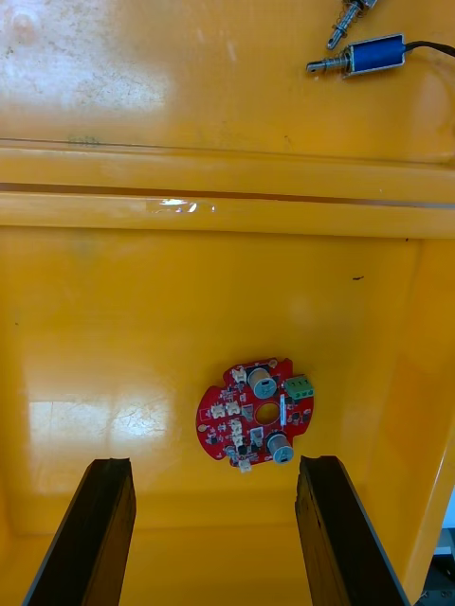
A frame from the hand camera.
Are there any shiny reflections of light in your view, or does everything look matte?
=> Yes, there are bright reflections
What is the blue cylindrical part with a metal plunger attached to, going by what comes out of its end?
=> A black cable
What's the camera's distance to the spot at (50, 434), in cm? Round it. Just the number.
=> 28
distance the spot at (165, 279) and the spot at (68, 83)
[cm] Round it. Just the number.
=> 12
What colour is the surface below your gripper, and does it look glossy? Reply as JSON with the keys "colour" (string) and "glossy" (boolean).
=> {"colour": "yellow-orange", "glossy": true}
